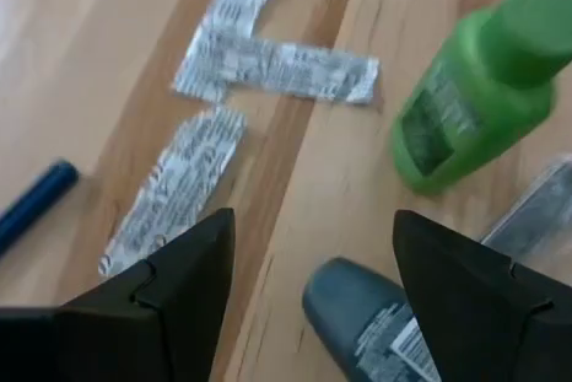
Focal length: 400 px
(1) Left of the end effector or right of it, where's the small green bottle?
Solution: Right
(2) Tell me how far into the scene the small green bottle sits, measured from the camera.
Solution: 11.0cm
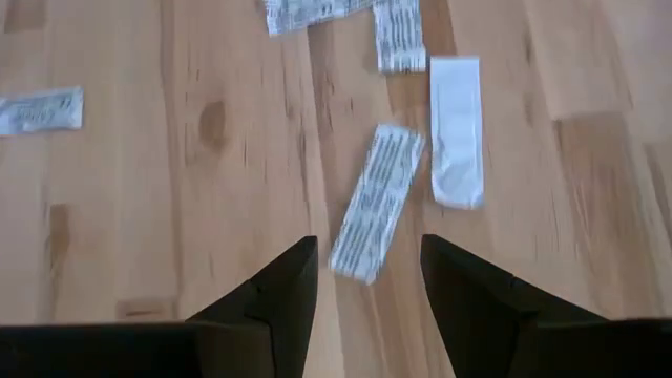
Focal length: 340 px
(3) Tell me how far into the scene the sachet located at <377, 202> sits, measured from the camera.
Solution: 19.2cm
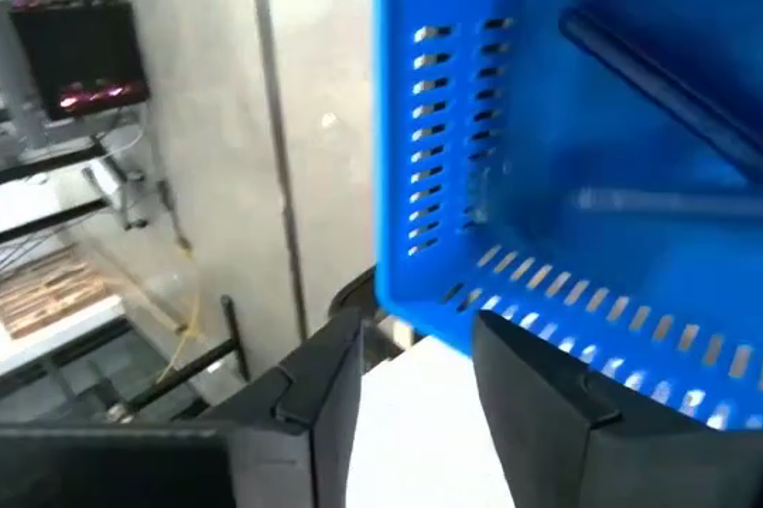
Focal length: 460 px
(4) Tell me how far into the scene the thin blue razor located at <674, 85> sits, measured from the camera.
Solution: 11.8cm
